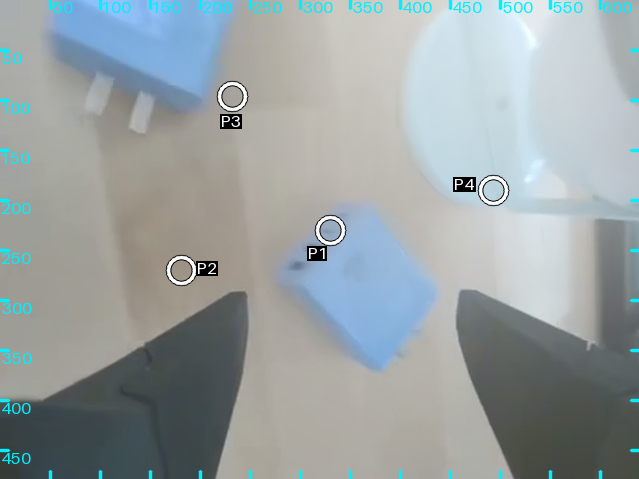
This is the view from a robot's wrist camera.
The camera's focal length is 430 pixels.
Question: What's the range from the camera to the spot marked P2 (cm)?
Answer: 16.1

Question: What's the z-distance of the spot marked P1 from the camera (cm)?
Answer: 17.4

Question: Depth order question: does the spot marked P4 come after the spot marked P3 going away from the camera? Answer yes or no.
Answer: Yes

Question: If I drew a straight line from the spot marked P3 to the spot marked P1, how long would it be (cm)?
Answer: 6.5

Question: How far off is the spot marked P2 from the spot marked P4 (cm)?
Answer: 16.1

